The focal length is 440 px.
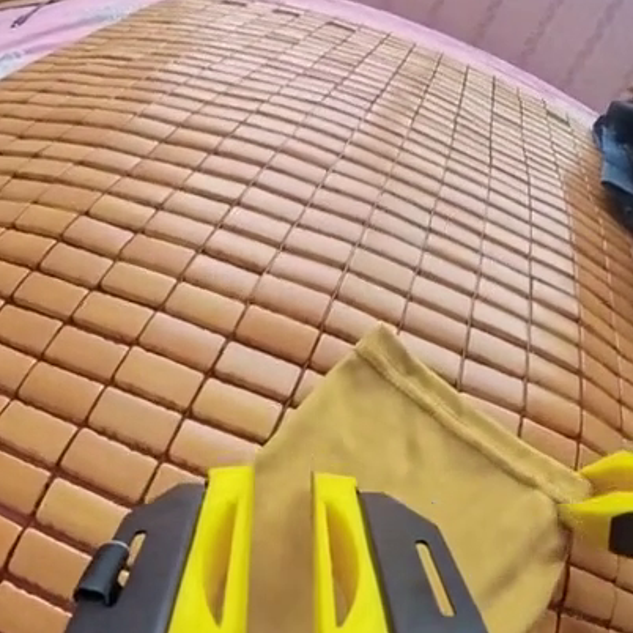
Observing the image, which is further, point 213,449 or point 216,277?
point 216,277

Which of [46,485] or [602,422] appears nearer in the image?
[46,485]

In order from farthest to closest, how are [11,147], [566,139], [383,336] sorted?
[566,139] > [11,147] > [383,336]

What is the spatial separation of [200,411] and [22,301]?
0.140 metres

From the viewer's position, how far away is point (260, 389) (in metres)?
0.240

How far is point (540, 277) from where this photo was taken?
371mm

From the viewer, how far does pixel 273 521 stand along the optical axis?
0.194m

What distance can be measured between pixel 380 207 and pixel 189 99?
232 millimetres

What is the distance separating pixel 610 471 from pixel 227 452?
22.5 centimetres

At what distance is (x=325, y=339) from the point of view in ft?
0.891

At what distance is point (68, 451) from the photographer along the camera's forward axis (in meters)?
0.194

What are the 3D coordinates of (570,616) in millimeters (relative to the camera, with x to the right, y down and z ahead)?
(152, 156, 189)

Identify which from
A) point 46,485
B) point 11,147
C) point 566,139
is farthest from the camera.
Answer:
point 566,139

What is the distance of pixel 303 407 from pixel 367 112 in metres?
0.382

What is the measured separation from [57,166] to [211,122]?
145 mm

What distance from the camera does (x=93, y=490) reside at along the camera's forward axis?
18.5 cm

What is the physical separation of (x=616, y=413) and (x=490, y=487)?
0.493 feet

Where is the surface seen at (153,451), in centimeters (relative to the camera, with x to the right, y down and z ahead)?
(-8.2, 6.4, 20.4)

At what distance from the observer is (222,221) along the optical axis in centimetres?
32.2

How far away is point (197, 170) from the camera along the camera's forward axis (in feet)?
1.179

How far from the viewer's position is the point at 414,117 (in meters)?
0.513

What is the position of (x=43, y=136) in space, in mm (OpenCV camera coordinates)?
(-243, -187, 367)

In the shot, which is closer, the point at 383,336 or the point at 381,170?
the point at 383,336
